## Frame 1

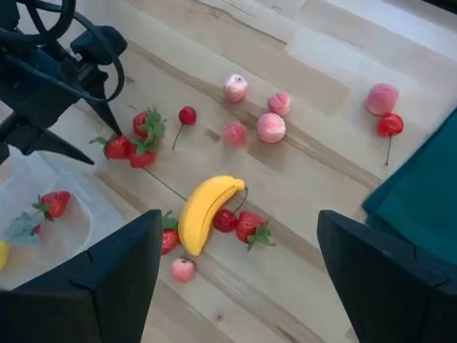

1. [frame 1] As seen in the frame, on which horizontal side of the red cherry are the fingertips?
Left
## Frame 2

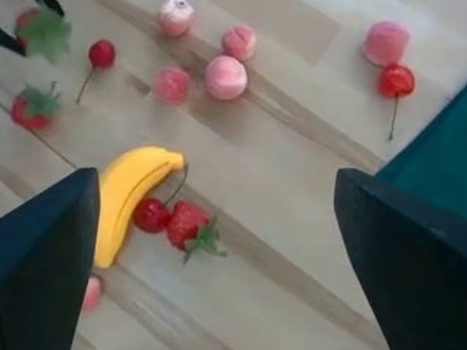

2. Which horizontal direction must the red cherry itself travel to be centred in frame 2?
Right
